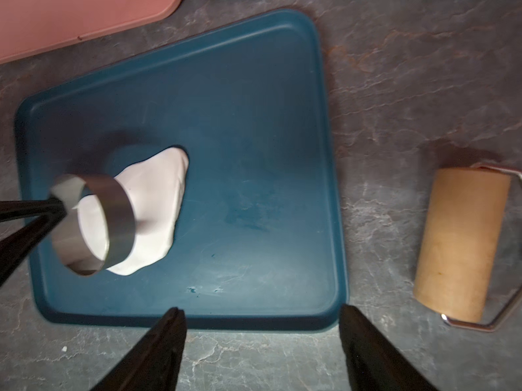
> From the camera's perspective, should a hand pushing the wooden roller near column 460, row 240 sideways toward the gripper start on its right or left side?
right
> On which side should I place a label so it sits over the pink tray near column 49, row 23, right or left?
left
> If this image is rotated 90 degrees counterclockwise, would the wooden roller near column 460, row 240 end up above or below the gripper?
above
